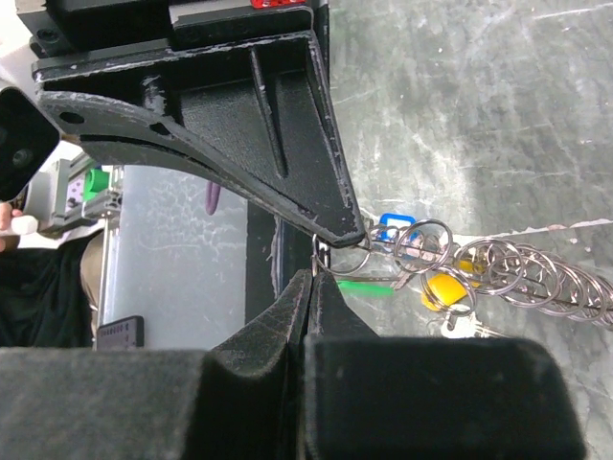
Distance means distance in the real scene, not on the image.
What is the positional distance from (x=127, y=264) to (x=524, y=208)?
619 mm

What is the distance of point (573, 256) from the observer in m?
0.23

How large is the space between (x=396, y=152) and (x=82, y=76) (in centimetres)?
24.0

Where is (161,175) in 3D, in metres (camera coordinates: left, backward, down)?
(0.220, -0.645, -0.082)

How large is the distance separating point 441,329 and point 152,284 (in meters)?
0.46

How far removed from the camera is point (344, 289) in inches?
13.95

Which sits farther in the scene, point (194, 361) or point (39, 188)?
point (39, 188)

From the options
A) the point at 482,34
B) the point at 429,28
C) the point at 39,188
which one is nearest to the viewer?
the point at 482,34

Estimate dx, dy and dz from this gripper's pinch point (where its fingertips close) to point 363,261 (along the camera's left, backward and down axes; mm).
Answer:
(-43, -186, 7)

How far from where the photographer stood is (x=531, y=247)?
0.800 ft

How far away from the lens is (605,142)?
22.6 cm

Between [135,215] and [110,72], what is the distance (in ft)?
1.95

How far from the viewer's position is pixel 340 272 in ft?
1.17

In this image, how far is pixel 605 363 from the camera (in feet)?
0.70

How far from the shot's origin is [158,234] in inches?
24.62

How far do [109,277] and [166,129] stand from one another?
0.68 metres

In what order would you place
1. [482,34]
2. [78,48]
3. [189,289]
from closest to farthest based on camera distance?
[78,48] → [482,34] → [189,289]

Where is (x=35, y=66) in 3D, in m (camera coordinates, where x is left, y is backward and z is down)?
(0.092, -0.147, -0.056)

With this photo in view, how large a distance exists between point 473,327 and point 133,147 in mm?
225

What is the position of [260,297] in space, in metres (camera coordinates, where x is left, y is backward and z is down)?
(0.047, -0.429, 0.069)

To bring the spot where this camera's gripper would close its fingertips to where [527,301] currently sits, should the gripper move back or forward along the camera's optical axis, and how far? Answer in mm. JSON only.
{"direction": "forward", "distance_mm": 95}

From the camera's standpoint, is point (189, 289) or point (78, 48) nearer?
point (78, 48)

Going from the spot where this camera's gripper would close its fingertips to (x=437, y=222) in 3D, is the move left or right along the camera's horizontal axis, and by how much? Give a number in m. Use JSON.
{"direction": "right", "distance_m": 0.090}

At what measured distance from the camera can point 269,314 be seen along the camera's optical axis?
10.1 centimetres

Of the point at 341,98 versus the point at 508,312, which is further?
the point at 341,98

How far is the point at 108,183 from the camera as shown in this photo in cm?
83.2

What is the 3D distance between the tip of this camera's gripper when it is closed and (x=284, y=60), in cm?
8.5
